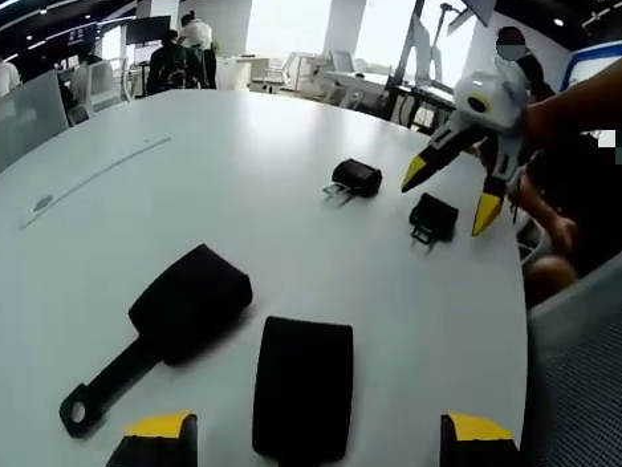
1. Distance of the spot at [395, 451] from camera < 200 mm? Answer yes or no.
Yes.
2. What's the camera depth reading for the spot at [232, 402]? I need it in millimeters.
About 127 mm.
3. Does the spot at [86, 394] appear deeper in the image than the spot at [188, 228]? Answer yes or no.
No.
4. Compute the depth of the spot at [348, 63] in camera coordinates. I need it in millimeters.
About 2727 mm.
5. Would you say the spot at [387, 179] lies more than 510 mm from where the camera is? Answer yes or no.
No.
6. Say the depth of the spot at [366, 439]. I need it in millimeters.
About 117 mm.
